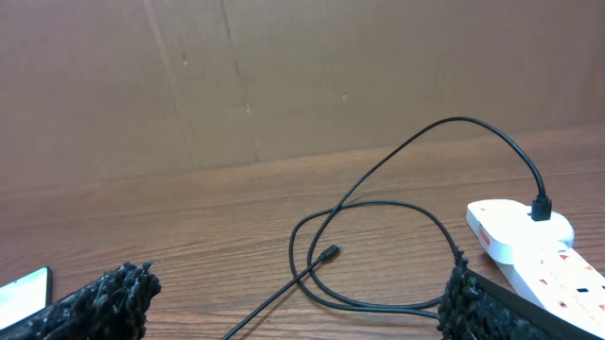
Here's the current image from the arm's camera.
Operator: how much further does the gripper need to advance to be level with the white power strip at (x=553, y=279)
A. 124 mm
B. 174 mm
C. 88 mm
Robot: A
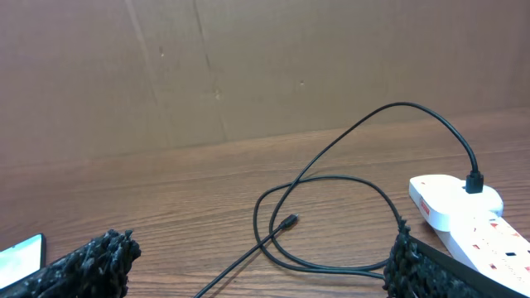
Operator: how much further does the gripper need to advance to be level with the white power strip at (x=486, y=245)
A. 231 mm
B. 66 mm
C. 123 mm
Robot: C
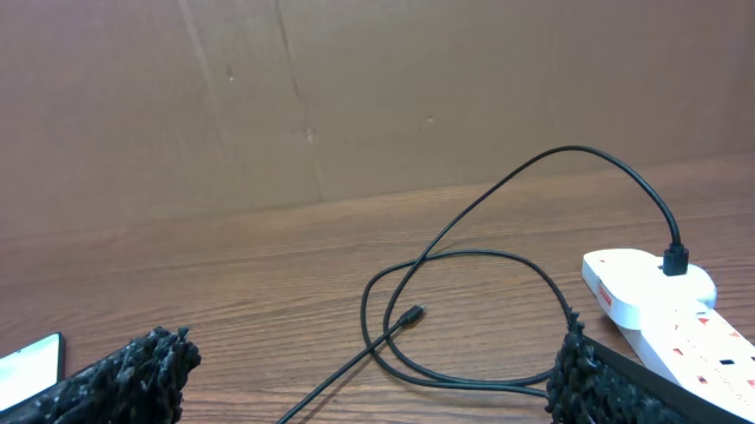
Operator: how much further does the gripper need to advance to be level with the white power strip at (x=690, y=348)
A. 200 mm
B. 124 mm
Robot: B
